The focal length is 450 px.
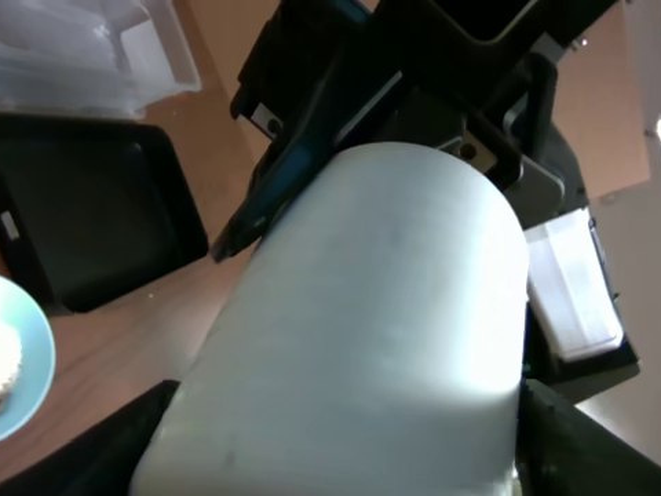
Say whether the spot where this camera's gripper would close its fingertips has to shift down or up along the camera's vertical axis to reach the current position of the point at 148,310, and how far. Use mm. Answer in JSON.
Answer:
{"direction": "down", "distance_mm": 43}

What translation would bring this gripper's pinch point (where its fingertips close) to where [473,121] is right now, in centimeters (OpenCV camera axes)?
(4.5, -7.5, 5.1)

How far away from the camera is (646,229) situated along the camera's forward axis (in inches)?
119.30

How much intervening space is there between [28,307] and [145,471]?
366 mm

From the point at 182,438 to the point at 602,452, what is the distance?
0.064 meters

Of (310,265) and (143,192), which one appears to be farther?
(143,192)

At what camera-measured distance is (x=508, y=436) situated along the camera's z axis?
0.078 metres

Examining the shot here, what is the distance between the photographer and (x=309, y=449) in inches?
2.56

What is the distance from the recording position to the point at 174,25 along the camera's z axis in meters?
0.582

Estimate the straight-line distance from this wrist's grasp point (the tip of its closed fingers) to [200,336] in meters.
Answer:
0.579

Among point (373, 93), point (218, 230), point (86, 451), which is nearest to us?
point (86, 451)

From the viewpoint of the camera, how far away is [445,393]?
7.2 cm

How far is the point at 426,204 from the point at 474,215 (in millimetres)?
12

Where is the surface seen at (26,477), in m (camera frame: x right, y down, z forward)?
(-0.041, 0.031, 0.061)

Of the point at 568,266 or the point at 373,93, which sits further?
the point at 568,266

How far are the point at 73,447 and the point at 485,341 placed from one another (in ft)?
0.231

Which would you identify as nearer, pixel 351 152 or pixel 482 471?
pixel 482 471

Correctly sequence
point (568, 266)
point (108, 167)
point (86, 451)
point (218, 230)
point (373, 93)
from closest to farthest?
1. point (86, 451)
2. point (373, 93)
3. point (568, 266)
4. point (108, 167)
5. point (218, 230)

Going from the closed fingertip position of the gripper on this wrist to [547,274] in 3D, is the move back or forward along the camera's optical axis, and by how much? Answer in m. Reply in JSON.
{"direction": "forward", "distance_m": 0.214}

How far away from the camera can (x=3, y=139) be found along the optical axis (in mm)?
420

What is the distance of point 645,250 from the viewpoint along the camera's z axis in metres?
3.068

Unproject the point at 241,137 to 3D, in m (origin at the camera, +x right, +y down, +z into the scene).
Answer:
(-0.195, -0.244, 0.990)

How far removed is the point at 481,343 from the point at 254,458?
44mm

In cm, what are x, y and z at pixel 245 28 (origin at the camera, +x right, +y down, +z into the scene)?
(-17.9, -46.7, 95.2)

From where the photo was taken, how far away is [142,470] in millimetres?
73

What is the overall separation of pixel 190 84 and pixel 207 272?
274 millimetres

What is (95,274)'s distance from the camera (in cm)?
48.0
